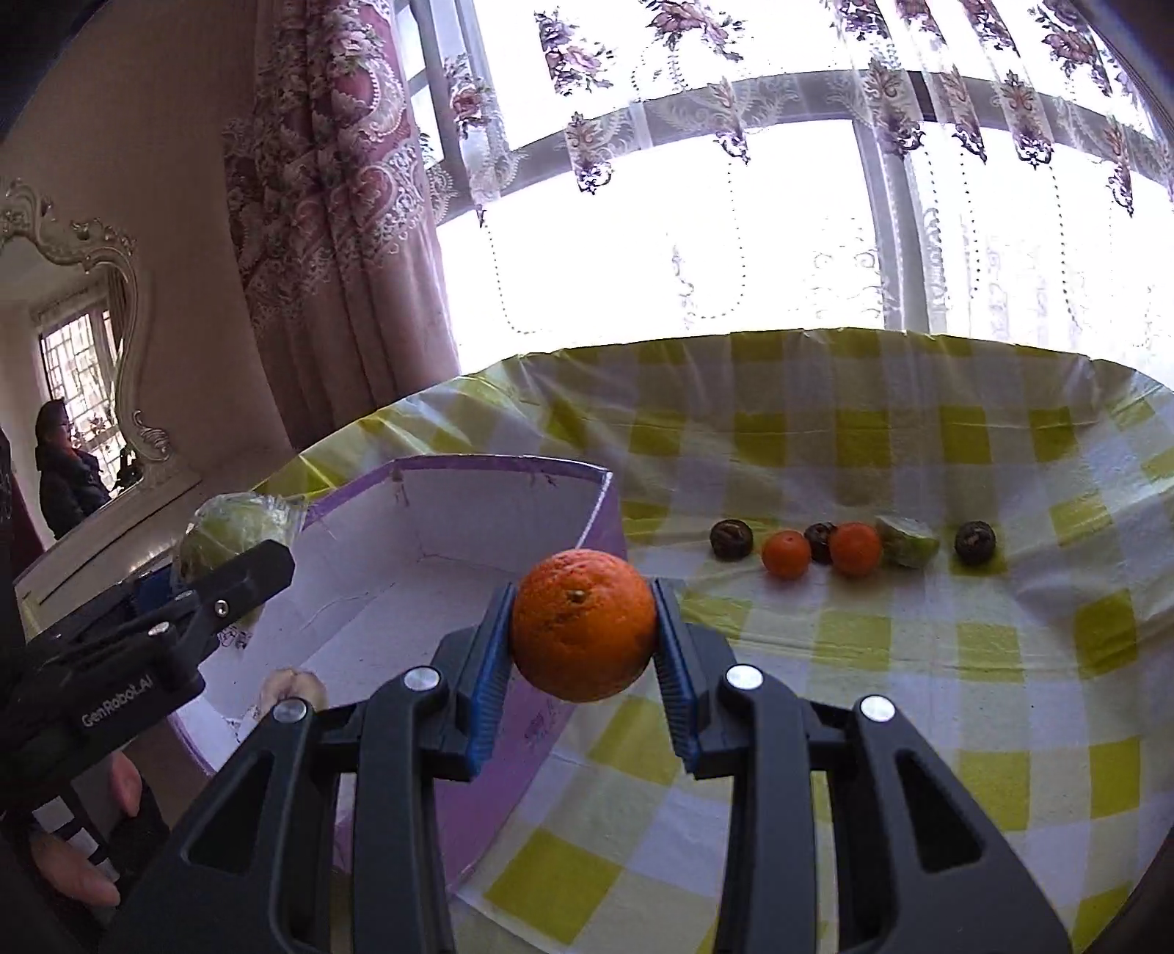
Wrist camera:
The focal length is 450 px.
Of the yellow-checked tablecloth near (x=881, y=661) and the large orange near (x=584, y=624), the camera is farther from the yellow-checked tablecloth.
The physical width of the large orange near (x=584, y=624) comes out to 3.4 cm.
